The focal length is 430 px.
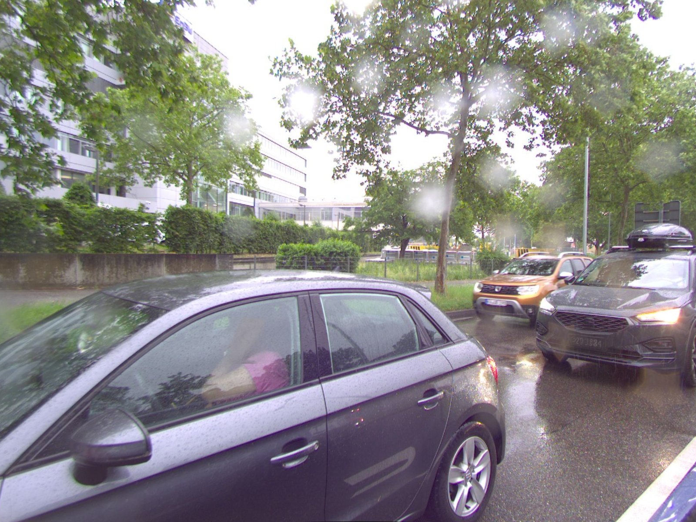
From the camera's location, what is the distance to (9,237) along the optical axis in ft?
46.7

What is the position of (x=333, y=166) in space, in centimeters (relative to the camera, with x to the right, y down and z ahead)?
(-47, -295, 1397)

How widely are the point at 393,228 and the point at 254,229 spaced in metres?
16.0

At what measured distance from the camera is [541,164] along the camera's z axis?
2422 centimetres

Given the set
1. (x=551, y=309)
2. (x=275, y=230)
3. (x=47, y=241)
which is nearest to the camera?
(x=551, y=309)

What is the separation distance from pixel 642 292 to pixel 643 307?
0.54m

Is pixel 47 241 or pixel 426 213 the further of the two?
pixel 426 213

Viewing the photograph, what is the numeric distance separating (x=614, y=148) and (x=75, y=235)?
2428cm

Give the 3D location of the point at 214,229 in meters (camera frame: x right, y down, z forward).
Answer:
(-6.06, -1.41, 19.79)

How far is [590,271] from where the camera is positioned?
7383 millimetres

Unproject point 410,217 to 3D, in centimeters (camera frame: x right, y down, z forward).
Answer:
(467, -313, 3194)

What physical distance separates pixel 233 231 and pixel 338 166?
9.14m

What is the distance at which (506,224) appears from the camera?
169ft

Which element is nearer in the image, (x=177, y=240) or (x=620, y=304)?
(x=620, y=304)

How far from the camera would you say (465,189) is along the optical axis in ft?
51.4

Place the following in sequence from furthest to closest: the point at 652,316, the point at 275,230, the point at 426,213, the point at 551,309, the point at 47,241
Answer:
the point at 426,213 → the point at 275,230 → the point at 47,241 → the point at 551,309 → the point at 652,316

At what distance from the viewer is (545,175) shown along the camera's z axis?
23751 mm

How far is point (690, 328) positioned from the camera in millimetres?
4916

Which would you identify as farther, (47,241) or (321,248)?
(321,248)

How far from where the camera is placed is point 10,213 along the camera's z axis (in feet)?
46.3

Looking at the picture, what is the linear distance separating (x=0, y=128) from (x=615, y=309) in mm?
9611

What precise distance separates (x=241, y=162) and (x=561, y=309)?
26391mm

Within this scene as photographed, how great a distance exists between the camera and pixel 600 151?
890 inches
